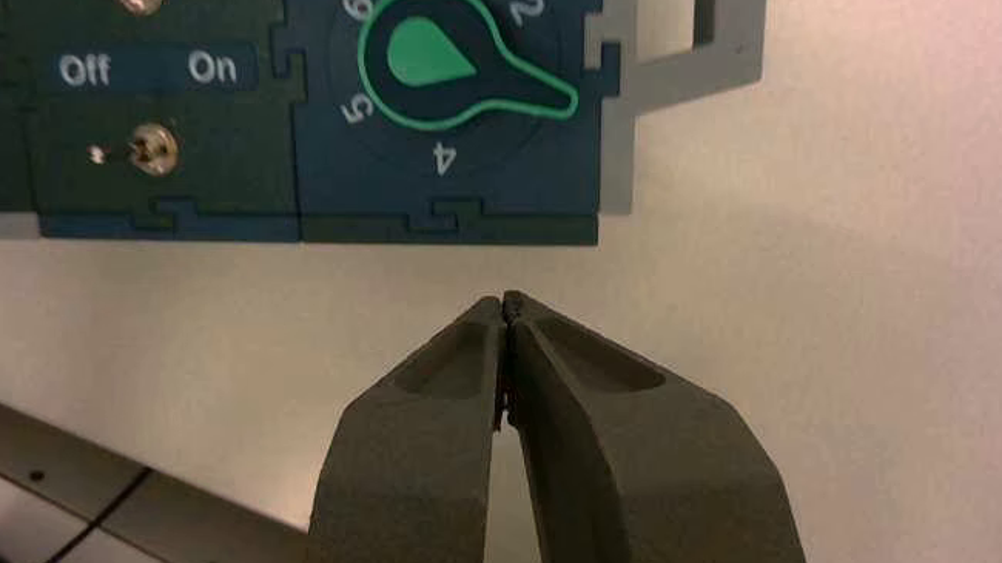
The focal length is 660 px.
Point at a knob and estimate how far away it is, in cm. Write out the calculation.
Position in the image: (432, 56)
Edges: (410, 127), (501, 31)
Apparent size = √((501 - 410)² + (127 - 31)²) = 132 px
Real size ≈ 3.7 cm
Distance = focal length × real size / apparent size = 660 × 3.7 / 132 = 18.5 cm
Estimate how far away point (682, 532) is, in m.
0.070
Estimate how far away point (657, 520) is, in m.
0.070
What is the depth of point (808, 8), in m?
0.268
